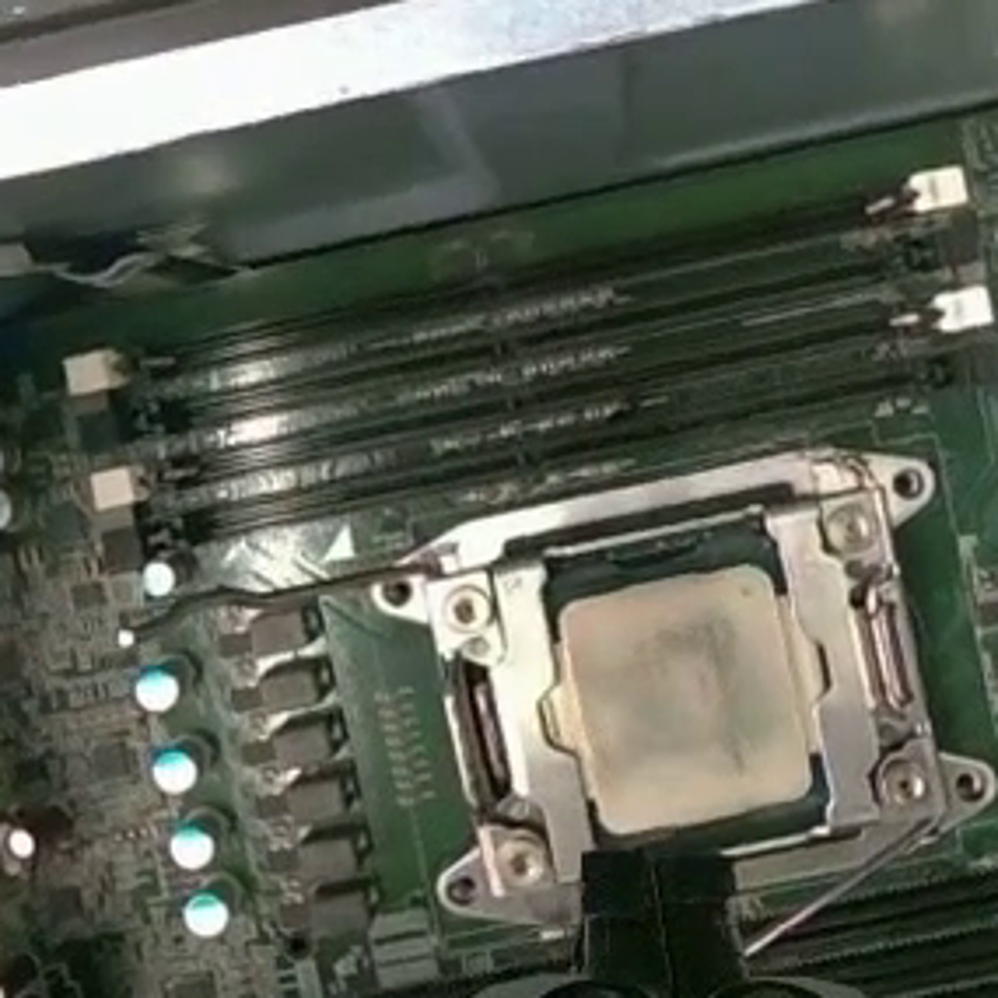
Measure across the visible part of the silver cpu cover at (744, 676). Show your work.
True size: about 8.2 cm
Endpoints: (456, 734), (913, 643)
Apparent size = sqrt((913 - 456)^2 + (734 - 643)^2) = 466 px
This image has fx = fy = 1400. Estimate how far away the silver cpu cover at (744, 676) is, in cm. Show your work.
Depth = focal length * true size / apparent size = 1400 * 8.2 / 466 = 24.6 cm
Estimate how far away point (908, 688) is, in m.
0.24
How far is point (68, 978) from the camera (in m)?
0.25
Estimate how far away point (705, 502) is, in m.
0.25
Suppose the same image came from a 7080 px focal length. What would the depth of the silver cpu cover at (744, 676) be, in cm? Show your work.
Depth = focal length * true size / apparent size = 7080 * 8.2 / 466 = 124.6 cm
